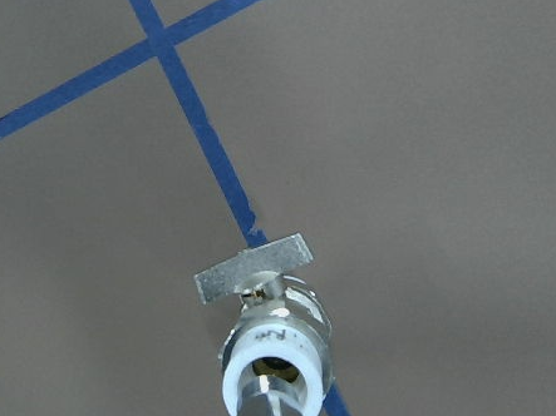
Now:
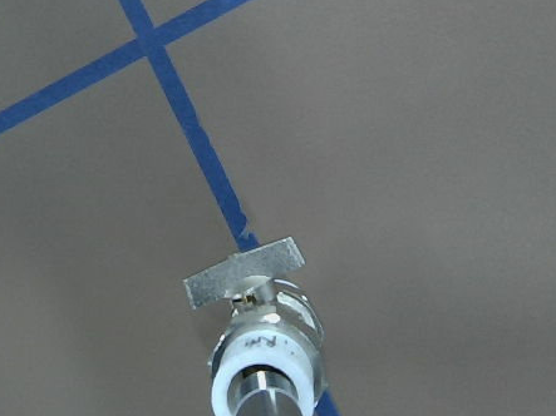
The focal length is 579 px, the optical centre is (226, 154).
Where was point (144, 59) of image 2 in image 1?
[155, 59]
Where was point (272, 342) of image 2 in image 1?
[282, 336]
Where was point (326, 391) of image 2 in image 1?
[334, 384]
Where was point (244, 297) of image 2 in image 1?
[253, 292]
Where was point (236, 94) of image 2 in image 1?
[245, 93]
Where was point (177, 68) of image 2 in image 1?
[187, 68]
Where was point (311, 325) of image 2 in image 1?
[319, 319]
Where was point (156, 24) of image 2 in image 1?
[166, 25]
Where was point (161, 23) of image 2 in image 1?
[171, 23]
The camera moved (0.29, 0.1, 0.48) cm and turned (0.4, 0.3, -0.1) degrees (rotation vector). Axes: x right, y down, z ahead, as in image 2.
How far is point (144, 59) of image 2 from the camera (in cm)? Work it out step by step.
In image 1: (155, 59)
Lens distortion: small
Corrected for the turn = (155, 59) rotated by (-0.4, -0.3, 0.1) degrees = (152, 63)
Disparity in x = 152 - 144 = 8 px, too small to triangulate
Estimated depth ≈ 28.8 cm
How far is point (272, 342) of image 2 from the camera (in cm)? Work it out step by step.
In image 1: (282, 336)
Lens distortion: small
Corrected for the turn = (282, 336) rotated by (-0.4, -0.3, 0.1) degrees = (279, 340)
Disparity in x = 279 - 272 = 7 px, too small to triangulate
Estimated depth ≈ 19.5 cm
